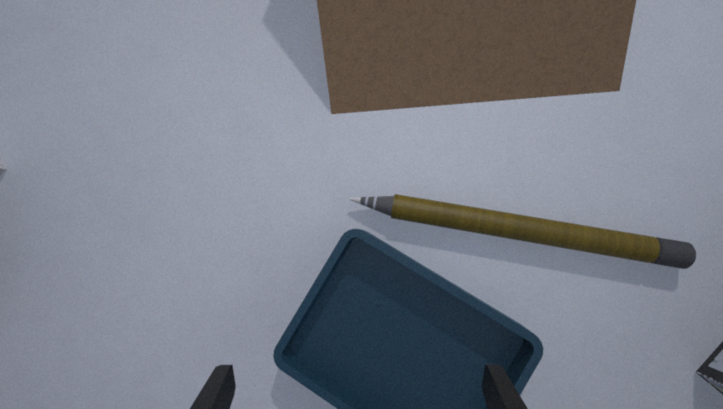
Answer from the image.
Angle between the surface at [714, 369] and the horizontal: 90°
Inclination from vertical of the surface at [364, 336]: 90°
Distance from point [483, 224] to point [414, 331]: 51 mm
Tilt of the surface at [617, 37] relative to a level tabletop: 31°
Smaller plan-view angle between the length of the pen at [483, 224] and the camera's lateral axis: 10°
